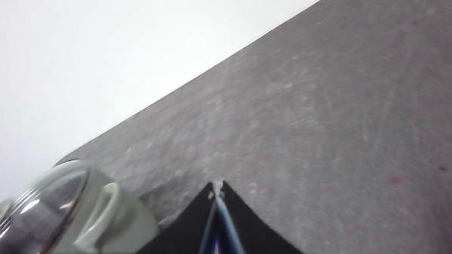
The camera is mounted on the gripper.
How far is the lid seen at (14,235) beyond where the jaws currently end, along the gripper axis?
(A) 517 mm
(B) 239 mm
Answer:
(B)
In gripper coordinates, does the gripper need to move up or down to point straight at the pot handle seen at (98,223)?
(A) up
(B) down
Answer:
(B)
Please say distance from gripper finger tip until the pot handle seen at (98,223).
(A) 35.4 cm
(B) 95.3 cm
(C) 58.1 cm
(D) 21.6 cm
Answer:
(D)
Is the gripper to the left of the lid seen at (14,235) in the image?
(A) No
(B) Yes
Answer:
(A)
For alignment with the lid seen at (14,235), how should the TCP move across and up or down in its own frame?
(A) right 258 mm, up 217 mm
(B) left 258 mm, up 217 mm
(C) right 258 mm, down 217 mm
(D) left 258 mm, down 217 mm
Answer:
(D)
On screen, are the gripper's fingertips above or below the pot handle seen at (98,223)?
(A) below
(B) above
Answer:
(B)
